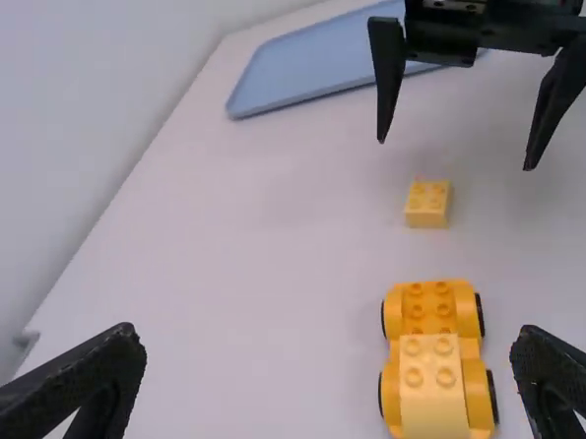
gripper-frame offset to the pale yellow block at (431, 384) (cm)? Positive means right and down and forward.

[5.4, 9.3, 6.3]

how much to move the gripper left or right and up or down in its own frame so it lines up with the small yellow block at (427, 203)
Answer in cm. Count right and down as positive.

[8.2, 6.0]

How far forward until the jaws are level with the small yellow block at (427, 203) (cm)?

20.5

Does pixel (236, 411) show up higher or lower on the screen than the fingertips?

lower

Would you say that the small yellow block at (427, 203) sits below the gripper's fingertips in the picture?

no

